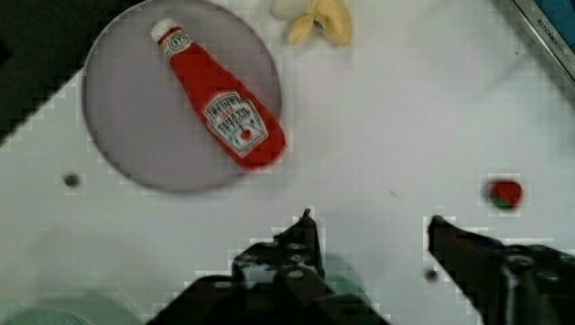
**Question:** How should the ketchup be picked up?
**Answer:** Grip it gently across the middle of its body and lift it straight up off the plate.

**Question:** what's the real distance the bare white tabletop @ column 407, row 115 to the point @ column 312, row 16
Reply in plain English.
**Answer:** I get 171 mm.

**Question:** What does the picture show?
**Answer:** A view from above of a white surface with a red ketchup bottle on a grey plate, a few other small items, and black gripper fingers at the bottom edge.

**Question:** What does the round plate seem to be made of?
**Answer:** Probably plastic.

